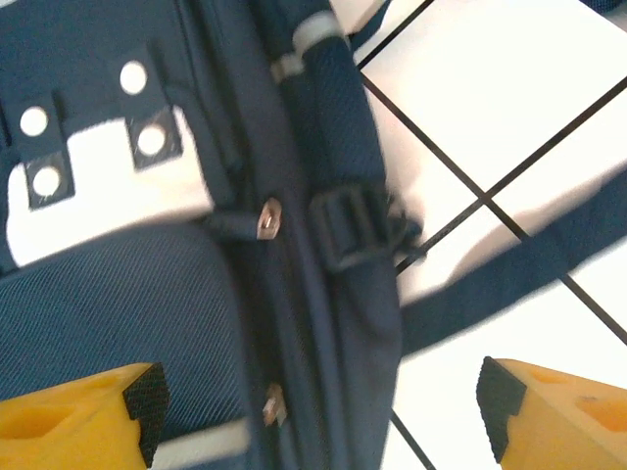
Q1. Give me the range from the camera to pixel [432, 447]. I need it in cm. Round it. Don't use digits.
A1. Eighteen centimetres

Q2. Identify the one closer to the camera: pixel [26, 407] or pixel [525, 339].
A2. Pixel [26, 407]

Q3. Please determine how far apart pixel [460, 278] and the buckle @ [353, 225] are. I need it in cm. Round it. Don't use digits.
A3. Six centimetres

